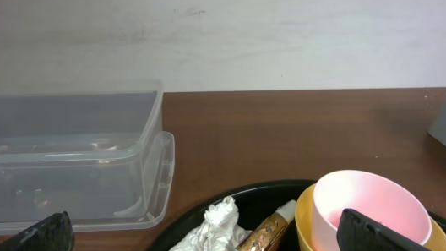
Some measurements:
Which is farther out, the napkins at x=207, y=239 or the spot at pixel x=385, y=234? The napkins at x=207, y=239.
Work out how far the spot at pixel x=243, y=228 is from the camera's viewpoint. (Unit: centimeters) 29.2 cm.
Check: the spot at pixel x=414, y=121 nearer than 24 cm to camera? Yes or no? No.
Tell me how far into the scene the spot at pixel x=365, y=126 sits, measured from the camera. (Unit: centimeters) 48.8 cm.
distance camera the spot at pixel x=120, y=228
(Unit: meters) 0.291 m.
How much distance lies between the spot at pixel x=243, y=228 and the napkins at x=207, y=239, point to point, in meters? 0.050 m.
